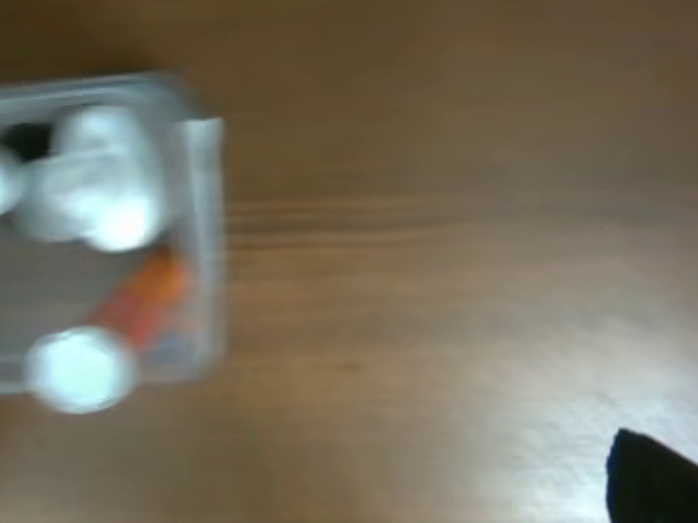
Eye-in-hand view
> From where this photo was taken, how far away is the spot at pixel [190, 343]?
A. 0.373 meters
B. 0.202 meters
A
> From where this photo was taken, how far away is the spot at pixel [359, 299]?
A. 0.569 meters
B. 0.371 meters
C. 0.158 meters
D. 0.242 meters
B
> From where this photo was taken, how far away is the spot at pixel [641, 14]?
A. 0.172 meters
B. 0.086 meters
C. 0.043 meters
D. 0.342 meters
D
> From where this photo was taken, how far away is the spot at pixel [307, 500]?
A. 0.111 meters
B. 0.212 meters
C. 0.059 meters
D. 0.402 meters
D
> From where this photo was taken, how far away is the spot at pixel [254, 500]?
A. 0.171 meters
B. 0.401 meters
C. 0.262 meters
B
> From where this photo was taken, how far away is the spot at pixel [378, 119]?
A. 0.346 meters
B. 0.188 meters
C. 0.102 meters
A
